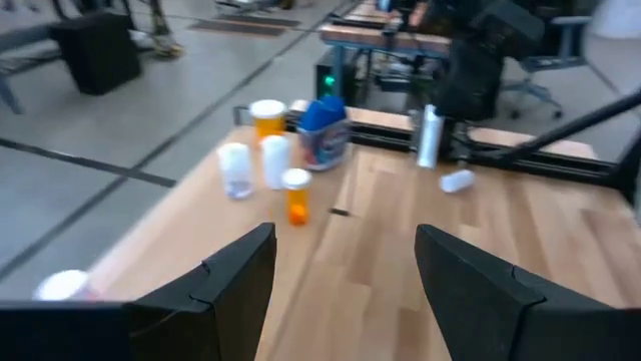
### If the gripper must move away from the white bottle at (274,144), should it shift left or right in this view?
right

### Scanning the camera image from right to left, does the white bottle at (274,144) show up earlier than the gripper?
no

